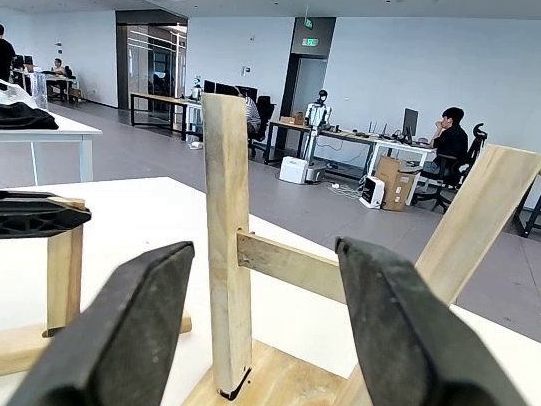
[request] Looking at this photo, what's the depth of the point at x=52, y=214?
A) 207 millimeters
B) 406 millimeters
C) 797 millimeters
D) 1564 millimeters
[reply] A)
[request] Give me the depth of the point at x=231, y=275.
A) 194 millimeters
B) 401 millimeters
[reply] A)
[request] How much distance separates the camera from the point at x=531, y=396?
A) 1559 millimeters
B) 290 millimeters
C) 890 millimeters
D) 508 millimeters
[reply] B)
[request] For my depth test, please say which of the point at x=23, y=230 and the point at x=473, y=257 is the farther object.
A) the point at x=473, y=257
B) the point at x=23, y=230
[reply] B)
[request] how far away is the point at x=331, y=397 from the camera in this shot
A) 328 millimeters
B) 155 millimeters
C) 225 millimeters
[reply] C)
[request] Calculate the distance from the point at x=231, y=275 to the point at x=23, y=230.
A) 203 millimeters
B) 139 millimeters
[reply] B)
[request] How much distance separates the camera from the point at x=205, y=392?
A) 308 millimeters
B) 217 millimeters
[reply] B)
